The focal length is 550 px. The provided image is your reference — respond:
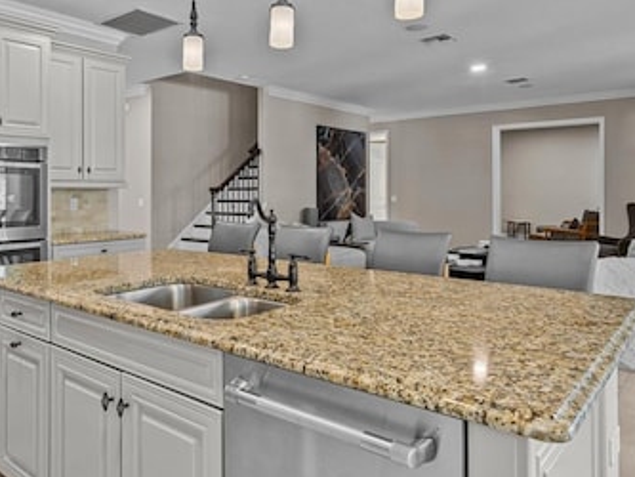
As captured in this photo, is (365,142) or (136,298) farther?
(365,142)

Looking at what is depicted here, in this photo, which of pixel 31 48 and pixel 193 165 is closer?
pixel 31 48

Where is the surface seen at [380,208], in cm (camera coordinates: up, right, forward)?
(61, 118, 1084)

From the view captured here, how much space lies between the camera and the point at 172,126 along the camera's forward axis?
25.7ft

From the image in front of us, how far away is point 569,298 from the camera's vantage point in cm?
201

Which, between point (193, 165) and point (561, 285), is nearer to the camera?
point (561, 285)

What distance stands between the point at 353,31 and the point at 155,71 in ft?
9.21

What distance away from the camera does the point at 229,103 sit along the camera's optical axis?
871cm

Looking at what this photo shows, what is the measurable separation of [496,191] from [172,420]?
8.58 meters

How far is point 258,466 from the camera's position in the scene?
136cm

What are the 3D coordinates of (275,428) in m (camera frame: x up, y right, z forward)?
(-0.44, -0.10, 1.32)

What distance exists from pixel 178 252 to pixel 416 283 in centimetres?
152

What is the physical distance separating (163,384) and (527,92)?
7919 mm

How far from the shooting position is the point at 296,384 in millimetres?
1267

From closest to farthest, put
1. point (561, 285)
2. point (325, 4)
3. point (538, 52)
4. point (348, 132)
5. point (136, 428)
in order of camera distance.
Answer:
point (136, 428) < point (561, 285) < point (325, 4) < point (538, 52) < point (348, 132)

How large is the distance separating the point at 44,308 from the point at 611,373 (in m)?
1.77

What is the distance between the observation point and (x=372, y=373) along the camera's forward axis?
1.14 meters

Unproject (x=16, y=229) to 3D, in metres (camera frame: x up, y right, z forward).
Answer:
(0.06, -2.13, 3.71)

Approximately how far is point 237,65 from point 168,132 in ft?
6.63

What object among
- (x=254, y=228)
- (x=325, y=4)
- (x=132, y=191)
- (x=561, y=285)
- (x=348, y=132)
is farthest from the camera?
(x=348, y=132)

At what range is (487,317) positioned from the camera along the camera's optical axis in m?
1.70

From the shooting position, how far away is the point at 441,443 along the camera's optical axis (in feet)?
3.53

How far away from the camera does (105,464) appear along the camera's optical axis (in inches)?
68.9
